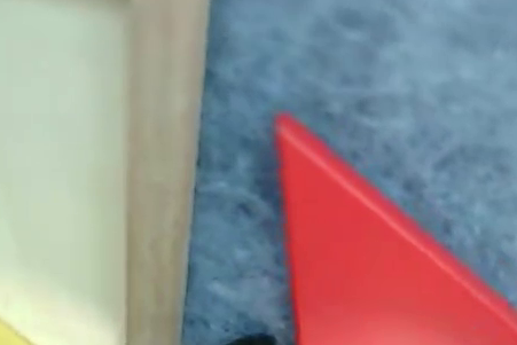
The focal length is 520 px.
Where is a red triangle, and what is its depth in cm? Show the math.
Location: (404, 334)
Edge pixels: (294, 304), (486, 286)
Span in the image = √((486 - 294)² + (304 - 286)²) = 193 px
Actual span ≈ 3.7 cm
Depth = focal length × actual span / span in the image = 520 × 3.7 / 193 = 10.0 cm
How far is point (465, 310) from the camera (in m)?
0.097
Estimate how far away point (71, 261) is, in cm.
10.1
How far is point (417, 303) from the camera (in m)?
0.097
